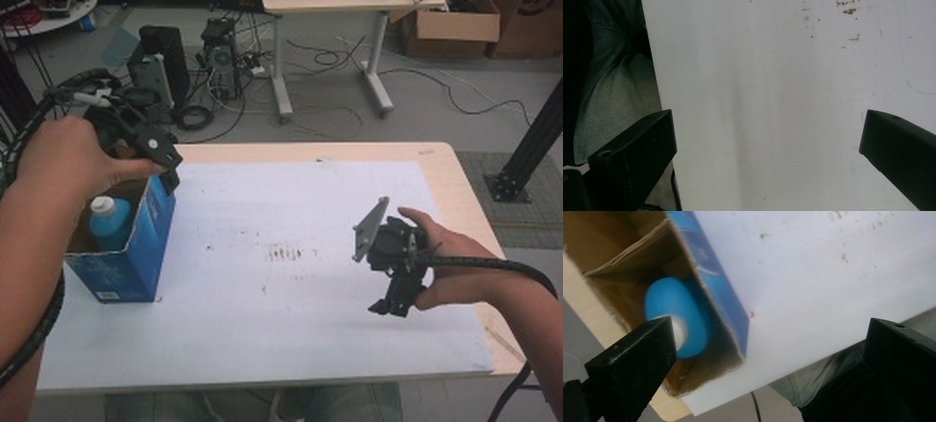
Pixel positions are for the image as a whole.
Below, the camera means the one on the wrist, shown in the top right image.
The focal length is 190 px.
Tell which is farther away: the white sheet at <774, 109> or the spot at <917, 191>. -> Probably the white sheet at <774, 109>.
From the camera, how far is the spot at <833, 50>? A rough figure will do. -> That's 23 cm.
How far does the spot at <909, 33> sit from the white sheet at <774, 109>? A rough figure will do. -> Approximately 19 cm.
The spot at <590, 94> and the spot at <874, 199>: which one is nearer to the camera? -> It looks like the spot at <874, 199> is nearer.
Tell me how far it is between the spot at <681, 113> and the spot at <874, 199>. A rough figure will do. -> Estimated: 27 cm.
Quick check: how far is the spot at <917, 191> from the spot at <726, 165>? A rough figure will do. -> Close to 19 cm.
What distance separates the spot at <590, 94> from the spot at <833, 50>? A rough figure will do. -> ~36 cm
The spot at <726, 165> — depth? A rough figure will do. -> Its depth is about 23 cm.
